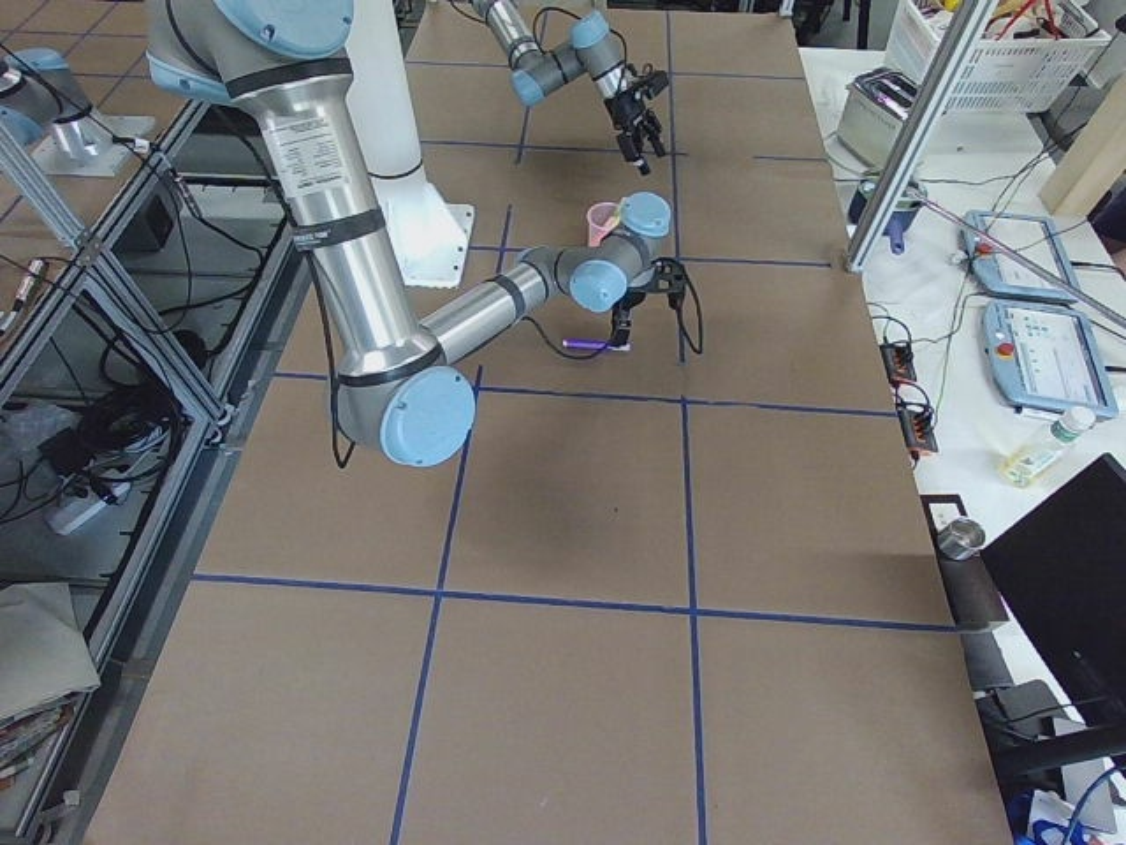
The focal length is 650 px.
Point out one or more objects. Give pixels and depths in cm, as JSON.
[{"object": "steel cup", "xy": [961, 539], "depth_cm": 108.4}, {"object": "small clear bottle", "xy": [1024, 462], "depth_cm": 120.8}, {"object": "orange terminal block strip", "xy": [915, 421], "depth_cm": 129.3}, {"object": "white power strip", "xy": [81, 511], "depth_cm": 188.6}, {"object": "white plastic basket", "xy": [1030, 57], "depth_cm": 185.6}, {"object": "silver toaster", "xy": [877, 104], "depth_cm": 174.5}]
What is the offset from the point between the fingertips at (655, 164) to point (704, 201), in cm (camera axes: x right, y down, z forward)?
14.1, 3.5, 14.4
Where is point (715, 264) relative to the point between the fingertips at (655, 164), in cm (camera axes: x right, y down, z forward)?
13.7, 21.7, 2.1
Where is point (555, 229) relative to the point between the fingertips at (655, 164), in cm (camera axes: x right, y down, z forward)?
-22.3, 12.0, 8.4
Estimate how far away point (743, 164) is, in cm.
168.2
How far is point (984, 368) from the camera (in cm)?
141.5
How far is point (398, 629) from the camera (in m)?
0.99
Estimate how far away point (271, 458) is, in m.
1.16
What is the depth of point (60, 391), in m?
2.14
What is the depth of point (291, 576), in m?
1.04
